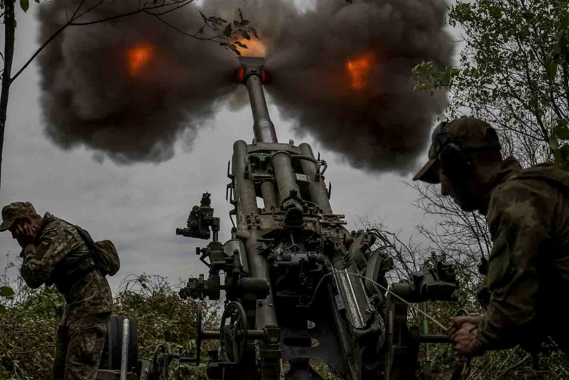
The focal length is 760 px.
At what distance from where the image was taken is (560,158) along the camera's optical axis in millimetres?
4044

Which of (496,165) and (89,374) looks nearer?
(496,165)

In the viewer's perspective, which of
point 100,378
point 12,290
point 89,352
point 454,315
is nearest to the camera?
point 12,290

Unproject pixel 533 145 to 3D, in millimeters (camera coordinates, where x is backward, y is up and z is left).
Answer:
(-9669, 563, -3144)

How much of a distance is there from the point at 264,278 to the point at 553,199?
522 centimetres

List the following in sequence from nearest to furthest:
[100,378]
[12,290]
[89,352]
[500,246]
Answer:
[500,246], [12,290], [89,352], [100,378]

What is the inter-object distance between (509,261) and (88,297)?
431cm

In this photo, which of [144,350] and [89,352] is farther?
[144,350]

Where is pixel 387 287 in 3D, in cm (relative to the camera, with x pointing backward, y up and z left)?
(-778, -99, -105)

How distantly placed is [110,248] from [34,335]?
387cm

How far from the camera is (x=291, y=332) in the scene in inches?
321

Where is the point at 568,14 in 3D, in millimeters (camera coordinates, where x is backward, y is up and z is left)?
(-7361, 1668, -2711)

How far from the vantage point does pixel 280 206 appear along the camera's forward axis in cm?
835

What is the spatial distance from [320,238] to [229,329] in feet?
5.45

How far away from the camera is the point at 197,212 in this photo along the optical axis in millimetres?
8546

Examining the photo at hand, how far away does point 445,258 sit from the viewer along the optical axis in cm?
707

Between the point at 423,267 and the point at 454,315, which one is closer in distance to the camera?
the point at 423,267

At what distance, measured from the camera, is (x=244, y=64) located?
38.2 feet

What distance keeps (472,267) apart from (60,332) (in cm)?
635

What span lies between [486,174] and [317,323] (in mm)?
5494

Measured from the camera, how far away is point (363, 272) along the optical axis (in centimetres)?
790

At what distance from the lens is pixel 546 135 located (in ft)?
28.7

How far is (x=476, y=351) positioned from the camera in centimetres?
280
